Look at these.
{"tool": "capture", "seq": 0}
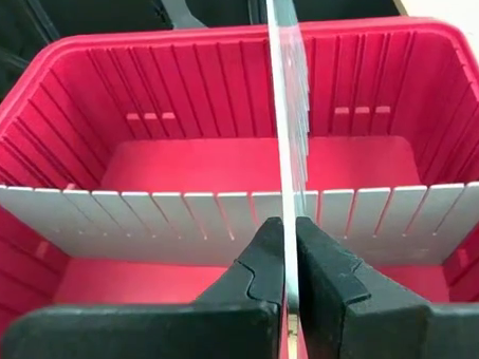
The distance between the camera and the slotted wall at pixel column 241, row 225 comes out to 367 mm.
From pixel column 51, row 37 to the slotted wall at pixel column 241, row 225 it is 801 mm.
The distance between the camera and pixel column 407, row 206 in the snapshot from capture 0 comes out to 315 mm.
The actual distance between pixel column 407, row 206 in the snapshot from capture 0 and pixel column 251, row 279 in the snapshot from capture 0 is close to 293 mm.
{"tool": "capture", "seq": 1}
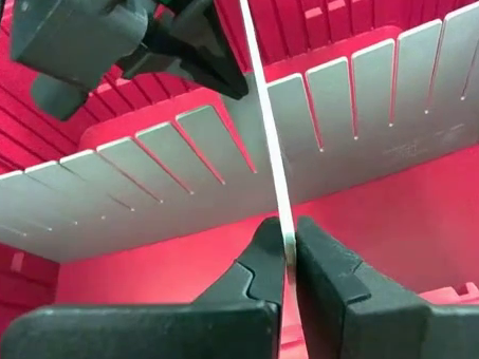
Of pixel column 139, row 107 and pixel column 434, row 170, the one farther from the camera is pixel column 139, row 107.
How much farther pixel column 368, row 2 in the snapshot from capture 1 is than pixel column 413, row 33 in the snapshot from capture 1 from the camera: 236 mm.
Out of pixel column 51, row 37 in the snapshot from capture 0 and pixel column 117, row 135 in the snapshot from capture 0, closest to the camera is pixel column 117, row 135 in the snapshot from capture 0.
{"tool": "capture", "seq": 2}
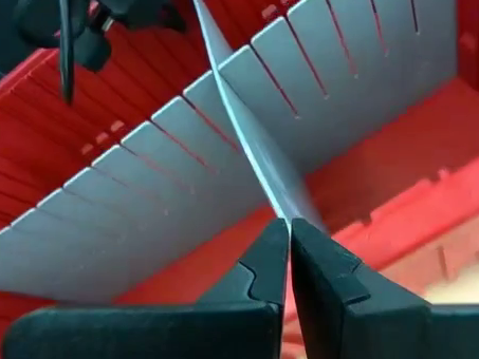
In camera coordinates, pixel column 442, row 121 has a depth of 308 mm.
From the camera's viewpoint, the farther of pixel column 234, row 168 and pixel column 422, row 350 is pixel column 234, row 168.
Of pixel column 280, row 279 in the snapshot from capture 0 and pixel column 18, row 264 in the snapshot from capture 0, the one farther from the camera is pixel column 18, row 264 in the snapshot from capture 0.
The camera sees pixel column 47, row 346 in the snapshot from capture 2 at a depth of 36 mm.
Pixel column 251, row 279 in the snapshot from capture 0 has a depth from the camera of 67 mm.
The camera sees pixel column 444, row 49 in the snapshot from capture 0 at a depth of 413 mm.
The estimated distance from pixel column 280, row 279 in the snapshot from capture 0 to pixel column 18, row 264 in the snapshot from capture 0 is 454 mm.
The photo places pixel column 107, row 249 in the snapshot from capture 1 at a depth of 422 mm.
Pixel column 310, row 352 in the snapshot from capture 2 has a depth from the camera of 79 mm.
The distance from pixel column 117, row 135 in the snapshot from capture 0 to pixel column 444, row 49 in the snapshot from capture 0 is 520 mm.
